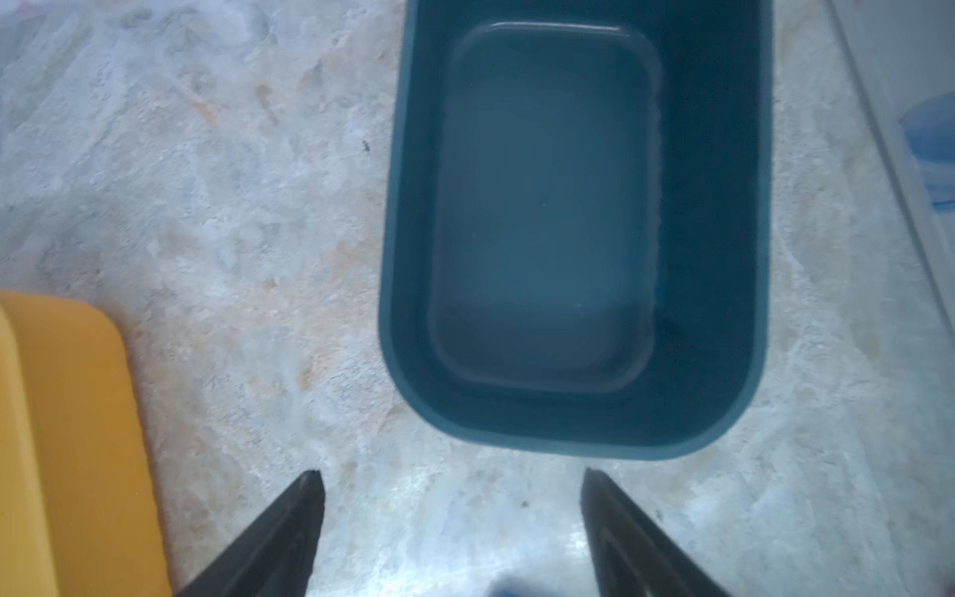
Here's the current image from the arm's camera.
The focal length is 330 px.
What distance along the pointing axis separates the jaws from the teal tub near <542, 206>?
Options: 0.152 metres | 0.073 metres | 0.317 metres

0.152 metres

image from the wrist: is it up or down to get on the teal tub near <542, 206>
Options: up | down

up

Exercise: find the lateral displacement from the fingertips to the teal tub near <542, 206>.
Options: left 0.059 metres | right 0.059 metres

right 0.059 metres

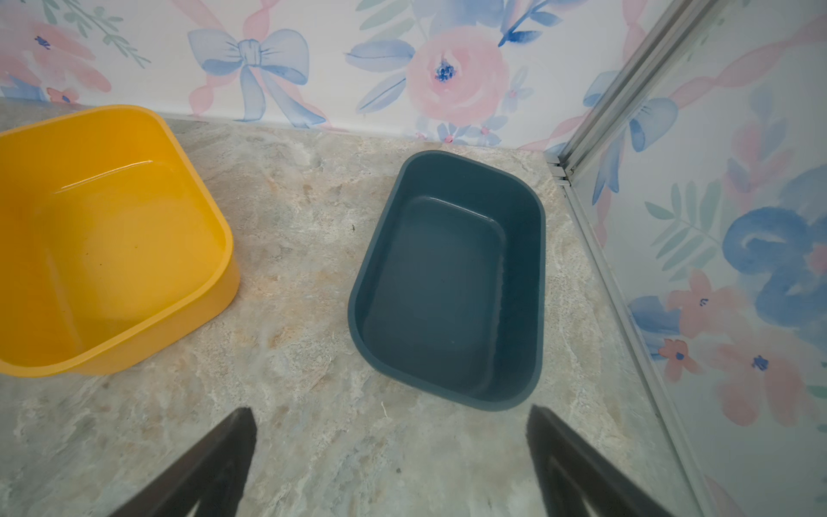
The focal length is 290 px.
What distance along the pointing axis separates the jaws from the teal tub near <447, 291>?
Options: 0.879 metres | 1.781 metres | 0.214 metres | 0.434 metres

0.214 metres

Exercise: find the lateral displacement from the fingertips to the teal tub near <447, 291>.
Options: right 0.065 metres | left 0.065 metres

right 0.065 metres

